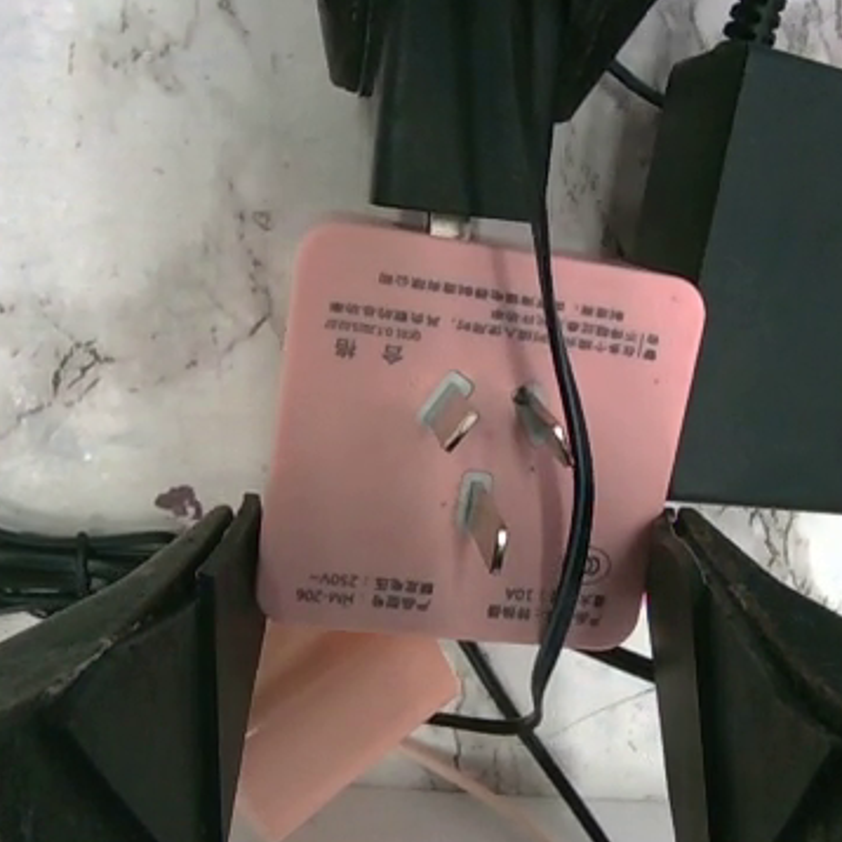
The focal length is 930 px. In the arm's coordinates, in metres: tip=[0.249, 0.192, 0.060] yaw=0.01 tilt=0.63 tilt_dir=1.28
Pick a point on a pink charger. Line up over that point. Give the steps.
Pink charger: at (419, 488)
Going straight down, the gripper lands at: (467, 534)
Gap right in the image ≈ -0.009 m
Gap up in the image ≈ 0.013 m
Image right, in the arm's axes = (cos(yaw), sin(yaw)) = (cos(0.01), sin(0.01)) = (1.000, 0.010)
Image up, in the arm's axes = (-sin(yaw), cos(yaw)) = (-0.010, 1.000)
Move = gap right × image right + gap up × image up = -0.009 × (1.000, 0.010) + 0.013 × (-0.010, 1.000) = (-0.009, 0.013) m
Target = tip + move = (0.249, 0.192) + (-0.009, 0.013) = (0.240, 0.205) m
Distance to move = √((-0.009)² + 0.013²) = 0.016 m
Lined up before moving (within 0.02 m)? 0.016 < 0.02, so yes
